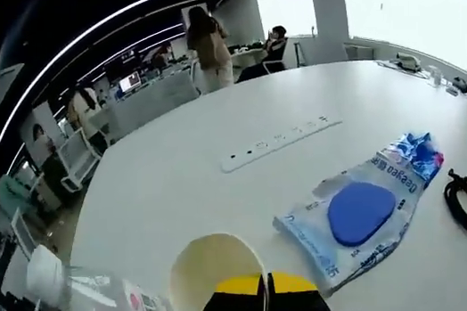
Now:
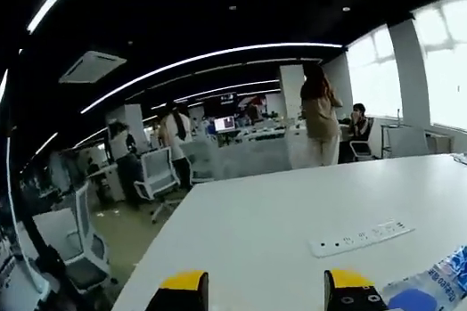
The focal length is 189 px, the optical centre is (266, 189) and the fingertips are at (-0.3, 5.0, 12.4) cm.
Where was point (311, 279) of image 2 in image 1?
[224, 195]
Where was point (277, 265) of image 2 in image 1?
[186, 196]
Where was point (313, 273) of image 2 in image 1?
[225, 189]
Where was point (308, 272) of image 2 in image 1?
[220, 189]
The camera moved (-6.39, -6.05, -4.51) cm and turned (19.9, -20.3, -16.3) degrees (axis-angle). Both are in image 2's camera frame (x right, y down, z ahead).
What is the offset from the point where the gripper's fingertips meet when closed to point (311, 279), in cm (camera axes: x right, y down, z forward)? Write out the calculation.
In image 1: (224, 195)
Lens distortion: too large to triangulate
Depth by eye: about 31.9 cm
Right of the camera: about 8.5 cm
Down from the camera: about 17.0 cm
From the fingertips = (right, down, depth) - fingertips = (8.5, 17.0, 31.9) - (-0.3, 5.0, 12.4) = (8.8, 12.0, 19.5) cm
Is that point where the fingertips would close? no
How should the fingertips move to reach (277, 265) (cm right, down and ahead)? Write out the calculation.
In image 1: (186, 196)
Lens distortion: too large to triangulate
Depth by eye: about 36.6 cm
Right of the camera: about 2.3 cm
Down from the camera: about 15.8 cm
From the fingertips = (right, down, depth) - fingertips = (2.3, 15.8, 36.6) - (-0.3, 5.0, 12.4) = (2.6, 10.8, 24.2) cm
Is that point where the fingertips would close? no
